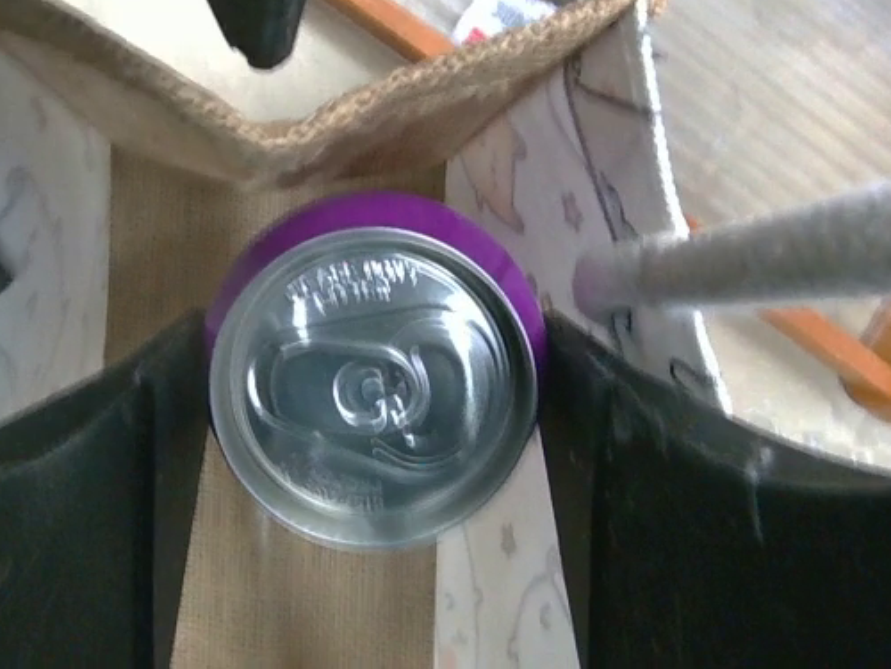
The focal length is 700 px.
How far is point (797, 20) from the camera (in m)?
0.279
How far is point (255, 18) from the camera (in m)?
0.116
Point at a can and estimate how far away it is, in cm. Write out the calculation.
Pixel: (375, 329)
Endpoints: (370, 195), (385, 548)
Size in pixels = sqrt((385 - 370)^2 + (548 - 195)^2) = 353 px
Physical size: about 6.0 cm
Depth = focal length * physical size / size in pixels = 700 * 6.0 / 353 = 11.9 cm
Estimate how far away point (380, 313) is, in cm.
11.8
